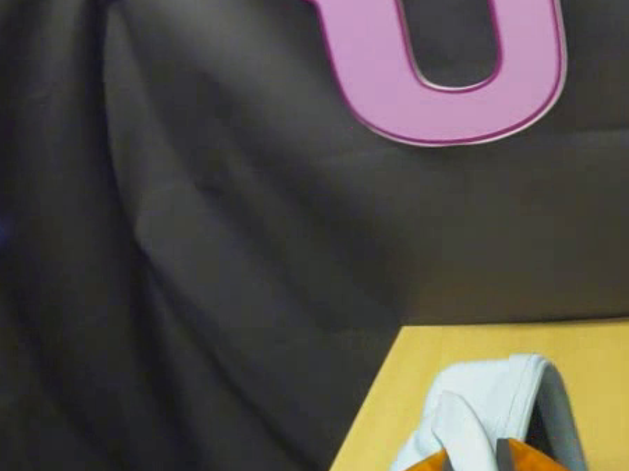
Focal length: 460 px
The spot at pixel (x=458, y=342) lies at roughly 629 millimeters from the camera.
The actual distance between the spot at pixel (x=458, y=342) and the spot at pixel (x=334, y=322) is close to 226 millimeters.
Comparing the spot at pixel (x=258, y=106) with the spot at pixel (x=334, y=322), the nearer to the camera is the spot at pixel (x=258, y=106).
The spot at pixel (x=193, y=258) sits 756 millimeters from the camera.
